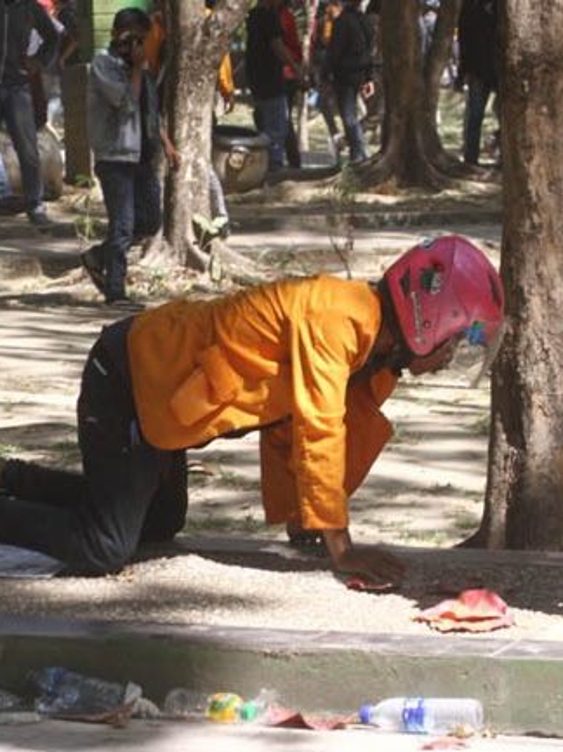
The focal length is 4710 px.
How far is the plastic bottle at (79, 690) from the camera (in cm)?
1176.2
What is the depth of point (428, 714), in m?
11.219
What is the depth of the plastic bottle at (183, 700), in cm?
1167.2
